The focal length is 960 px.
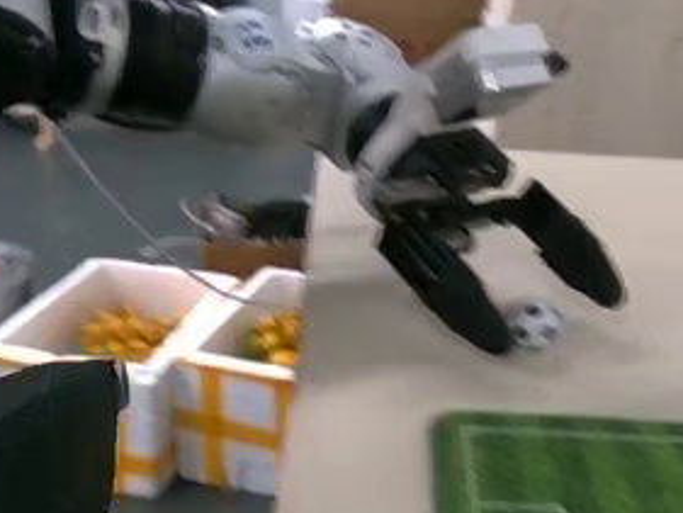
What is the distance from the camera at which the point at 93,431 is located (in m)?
0.095

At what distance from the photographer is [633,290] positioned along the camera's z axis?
483 millimetres

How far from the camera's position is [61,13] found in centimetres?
41.5

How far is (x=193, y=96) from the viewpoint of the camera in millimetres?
451

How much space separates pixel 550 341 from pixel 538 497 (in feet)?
0.402

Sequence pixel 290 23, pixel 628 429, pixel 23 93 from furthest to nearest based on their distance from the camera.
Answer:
pixel 290 23
pixel 23 93
pixel 628 429

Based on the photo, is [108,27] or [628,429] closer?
[628,429]

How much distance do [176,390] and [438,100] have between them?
1.123 metres

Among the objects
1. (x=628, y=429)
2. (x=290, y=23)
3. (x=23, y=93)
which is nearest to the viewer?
(x=628, y=429)

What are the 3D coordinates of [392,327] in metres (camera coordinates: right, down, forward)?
(0.024, 0.032, 0.433)

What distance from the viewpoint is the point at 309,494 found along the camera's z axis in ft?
1.028

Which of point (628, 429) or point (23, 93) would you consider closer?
point (628, 429)

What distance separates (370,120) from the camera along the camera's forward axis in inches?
18.27

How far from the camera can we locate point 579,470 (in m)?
0.329

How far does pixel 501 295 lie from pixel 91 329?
1.298 metres

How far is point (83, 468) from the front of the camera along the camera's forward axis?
0.091 meters

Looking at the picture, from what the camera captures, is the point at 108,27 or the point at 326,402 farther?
the point at 108,27

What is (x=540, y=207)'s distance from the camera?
460 mm

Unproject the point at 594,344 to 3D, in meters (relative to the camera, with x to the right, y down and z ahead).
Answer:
(0.115, 0.040, 0.424)

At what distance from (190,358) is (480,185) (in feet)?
3.556

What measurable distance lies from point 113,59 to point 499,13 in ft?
2.859

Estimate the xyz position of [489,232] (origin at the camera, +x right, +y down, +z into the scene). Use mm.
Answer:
(86, -14, 551)

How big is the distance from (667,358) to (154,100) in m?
0.257
